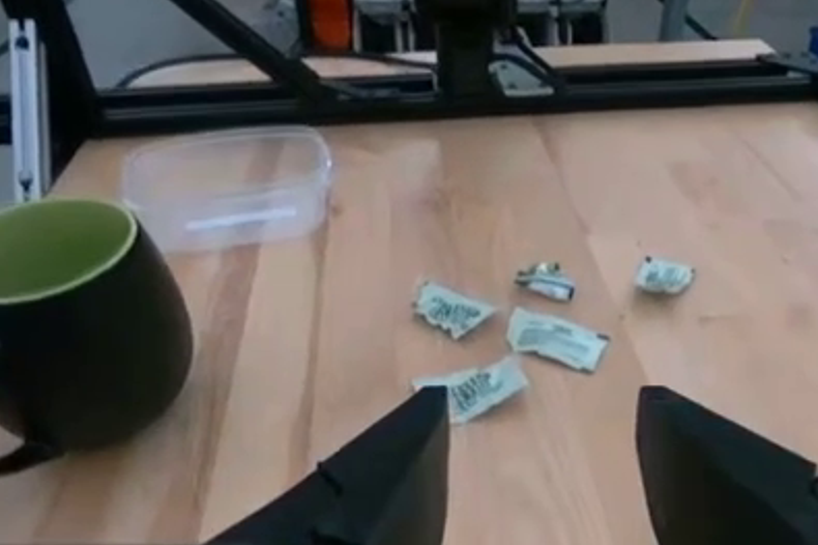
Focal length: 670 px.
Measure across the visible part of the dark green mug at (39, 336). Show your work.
True size ≈ 12.1 cm
Opposite edges: (3, 210), (72, 451)
Size in pixels = √((72 − 3)² + (451 − 210)²) = 251 px
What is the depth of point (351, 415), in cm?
36.2
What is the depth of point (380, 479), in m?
0.072
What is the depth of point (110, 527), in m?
0.309
